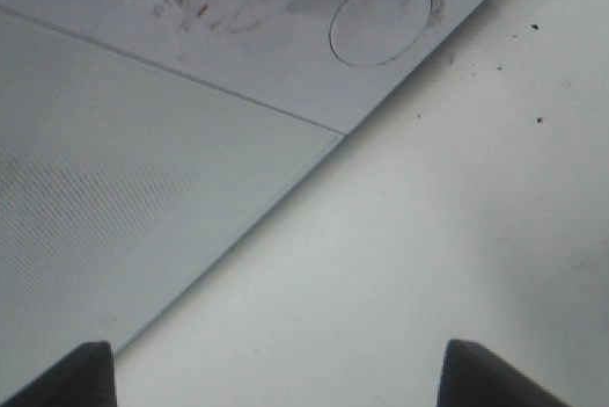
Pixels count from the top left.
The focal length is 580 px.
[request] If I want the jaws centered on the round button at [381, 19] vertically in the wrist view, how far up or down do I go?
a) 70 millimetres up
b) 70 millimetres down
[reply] a
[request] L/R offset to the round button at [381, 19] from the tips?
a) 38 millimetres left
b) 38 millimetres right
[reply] b
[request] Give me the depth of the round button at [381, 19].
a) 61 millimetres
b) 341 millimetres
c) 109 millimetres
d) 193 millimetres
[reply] d
